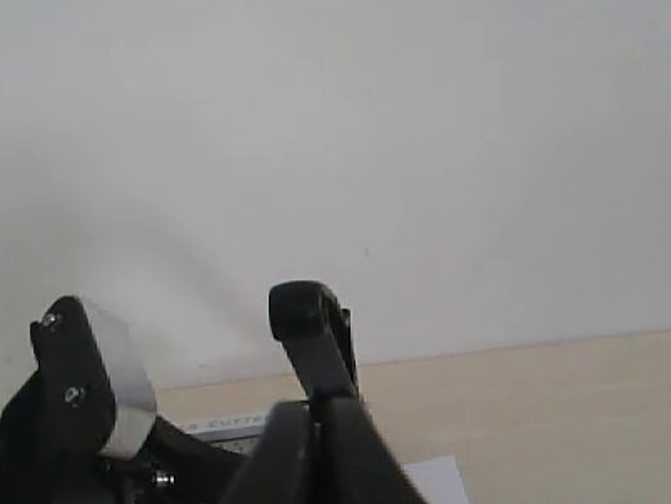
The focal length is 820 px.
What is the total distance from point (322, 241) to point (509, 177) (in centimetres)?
15.3

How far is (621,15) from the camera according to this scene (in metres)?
0.586

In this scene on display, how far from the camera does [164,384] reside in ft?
2.326

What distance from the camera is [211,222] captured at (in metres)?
0.654

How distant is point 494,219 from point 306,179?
0.494 feet

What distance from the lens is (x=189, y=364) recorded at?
701mm

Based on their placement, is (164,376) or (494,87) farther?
(164,376)

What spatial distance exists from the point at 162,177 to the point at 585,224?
33.1 cm

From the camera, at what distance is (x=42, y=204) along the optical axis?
65.4cm

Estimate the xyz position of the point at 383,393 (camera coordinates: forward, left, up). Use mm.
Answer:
(645, -37, -110)

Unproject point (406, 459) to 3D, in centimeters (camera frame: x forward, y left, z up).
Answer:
(55.5, -4.7, -13.9)

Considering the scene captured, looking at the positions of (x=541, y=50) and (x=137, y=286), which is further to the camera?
(x=137, y=286)

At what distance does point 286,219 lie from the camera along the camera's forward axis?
0.650 meters

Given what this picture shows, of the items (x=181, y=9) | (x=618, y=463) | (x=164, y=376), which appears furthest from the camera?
(x=164, y=376)

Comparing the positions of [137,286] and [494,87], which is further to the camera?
[137,286]

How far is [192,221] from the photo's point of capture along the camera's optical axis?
654mm

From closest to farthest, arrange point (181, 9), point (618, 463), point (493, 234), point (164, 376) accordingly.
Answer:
point (618, 463)
point (181, 9)
point (493, 234)
point (164, 376)

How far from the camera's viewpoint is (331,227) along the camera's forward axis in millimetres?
652

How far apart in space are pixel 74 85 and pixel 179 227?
13.4 centimetres

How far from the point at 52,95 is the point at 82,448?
0.394 m

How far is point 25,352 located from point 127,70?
26.3 cm

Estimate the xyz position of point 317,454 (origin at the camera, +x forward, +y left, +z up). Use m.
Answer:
(0.100, 0.002, -0.024)

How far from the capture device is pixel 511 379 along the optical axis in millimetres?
633
